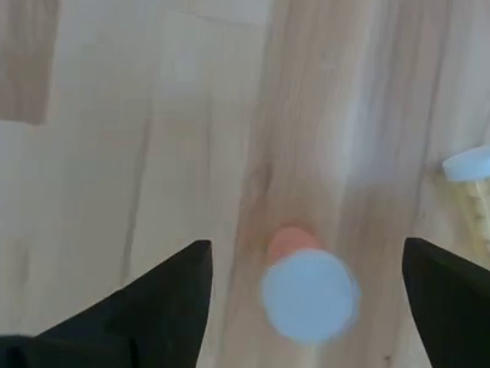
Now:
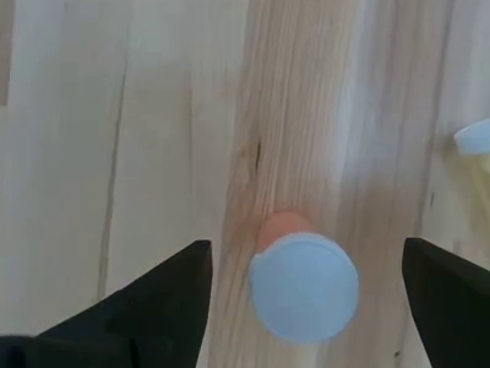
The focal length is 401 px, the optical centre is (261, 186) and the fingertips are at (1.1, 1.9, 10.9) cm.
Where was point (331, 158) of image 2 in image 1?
[334, 180]
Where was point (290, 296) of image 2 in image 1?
[299, 301]
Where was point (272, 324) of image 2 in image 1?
[279, 323]
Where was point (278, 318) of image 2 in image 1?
[285, 318]
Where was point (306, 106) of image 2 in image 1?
[313, 133]
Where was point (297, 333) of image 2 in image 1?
[300, 331]
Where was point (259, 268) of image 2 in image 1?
[273, 277]
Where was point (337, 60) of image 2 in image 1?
[341, 94]
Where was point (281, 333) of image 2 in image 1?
[286, 331]
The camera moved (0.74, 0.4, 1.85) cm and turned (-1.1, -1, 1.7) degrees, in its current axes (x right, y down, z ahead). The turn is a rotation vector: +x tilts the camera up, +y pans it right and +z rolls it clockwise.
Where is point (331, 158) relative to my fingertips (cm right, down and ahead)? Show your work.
In image 1: (334, 180)
Lens distortion: small
With the camera's turn undone = (334, 180) rotated by (1.1, 1, -1.7) degrees = (341, 170)
Parallax in y = 170 − 158 = 12 px
Pixels from centre = 170 − 186 = -16 px
Depth = (focal length × move down − pixels from centre × move ahead) / parallax = (401 × 0.4 − (-16) × 1.85) / 12 = (160.4 − (-29.6)) / 12 = 190 / 12 = 15.8 cm
Right of the camera = (x − centre x) × depth / focal length = (331 − 261) × 15.8 / 401 = 2.8 cm
Down from the camera = (y − centre y) × depth / focal length = (158 − 186) × 15.8 / 401 = -1.1 cm
From the fingertips = (right, down, depth) − fingertips = (2.8, -1.1, 15.8) − (1.1, 1.9, 10.9) = (1.7, -3.0, 4.9) cm
Between the fingers? no
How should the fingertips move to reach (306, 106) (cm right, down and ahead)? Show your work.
In image 1: (313, 133)
Lens distortion: small
With the camera's turn undone = (313, 133) rotated by (1.1, 1, -1.7) degrees = (319, 123)
Parallax in y = 123 − 106 = 17 px
Pixels from centre = 123 − 186 = -63 px
Depth = (focal length × move down − pixels from centre × move ahead) / parallax = (401 × 0.4 − (-63) × 1.85) / 17 = (160.4 − (-116.55)) / 17 = 276.95 / 17 = 16.3 cm
Right of the camera = (x − centre x) × depth / focal length = (306 − 261) × 16.3 / 401 = 1.8 cm
Down from the camera = (y − centre y) × depth / focal length = (106 − 186) × 16.3 / 401 = -3.3 cm
From the fingertips = (right, down, depth) − fingertips = (1.8, -3.3, 16.3) − (1.1, 1.9, 10.9) = (0.7, -5.2, 5.4) cm
Between the fingers? no
